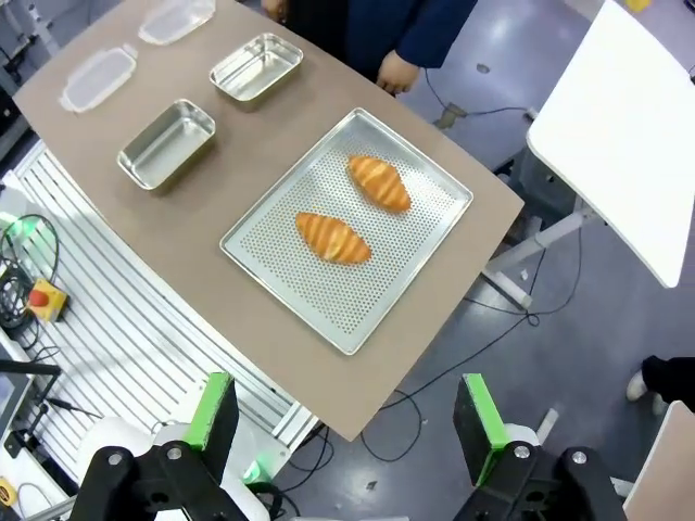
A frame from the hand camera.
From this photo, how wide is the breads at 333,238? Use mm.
76 mm.

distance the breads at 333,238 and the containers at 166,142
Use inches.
15.8 in.

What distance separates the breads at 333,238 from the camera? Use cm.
66.2 cm.

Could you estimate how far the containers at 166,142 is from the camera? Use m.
0.711 m.

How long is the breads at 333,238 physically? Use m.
0.125 m.

